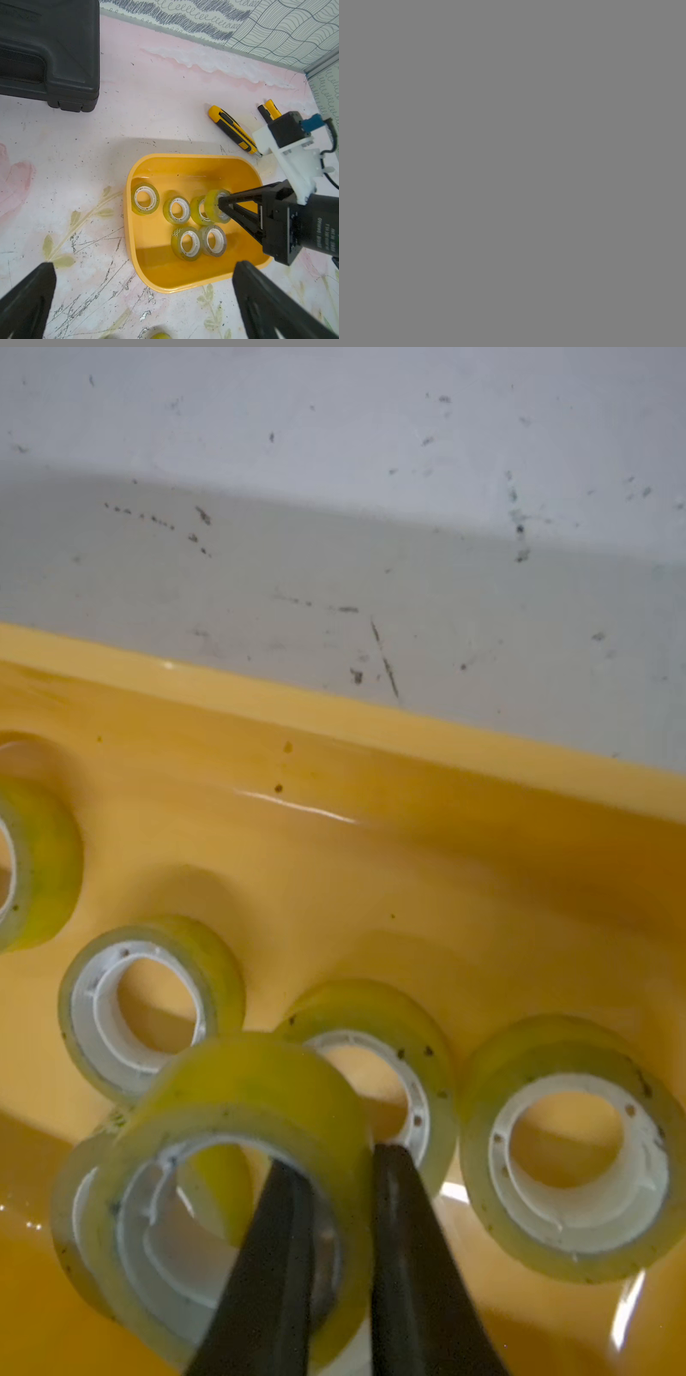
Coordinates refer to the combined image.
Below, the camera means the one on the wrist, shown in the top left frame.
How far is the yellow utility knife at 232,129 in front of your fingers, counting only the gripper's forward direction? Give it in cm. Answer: That'd be 33.4 centimeters.
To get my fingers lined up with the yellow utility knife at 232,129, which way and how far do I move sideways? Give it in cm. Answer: Looks like 18.7 centimeters right.
